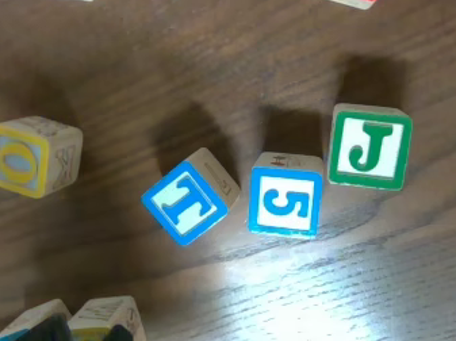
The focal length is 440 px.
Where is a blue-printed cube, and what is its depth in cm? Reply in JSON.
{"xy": [190, 200], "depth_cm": 19.3}
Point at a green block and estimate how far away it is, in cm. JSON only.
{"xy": [372, 130], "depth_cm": 17.3}
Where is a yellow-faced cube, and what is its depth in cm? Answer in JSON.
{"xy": [35, 145], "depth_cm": 19.9}
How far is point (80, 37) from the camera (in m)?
0.213
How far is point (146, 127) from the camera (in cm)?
22.0
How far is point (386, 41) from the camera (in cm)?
19.1
